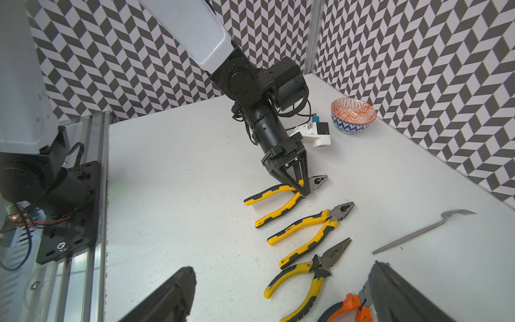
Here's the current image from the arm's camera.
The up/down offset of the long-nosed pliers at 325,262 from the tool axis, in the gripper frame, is 159 mm down.
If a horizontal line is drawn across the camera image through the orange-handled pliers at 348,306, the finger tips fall above it.
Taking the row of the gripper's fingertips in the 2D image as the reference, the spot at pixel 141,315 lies below it.
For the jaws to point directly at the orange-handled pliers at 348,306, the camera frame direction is down.
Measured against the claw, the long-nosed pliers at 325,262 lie right.
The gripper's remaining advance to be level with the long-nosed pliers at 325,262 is 129 mm.
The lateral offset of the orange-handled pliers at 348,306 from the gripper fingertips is 102 mm right.
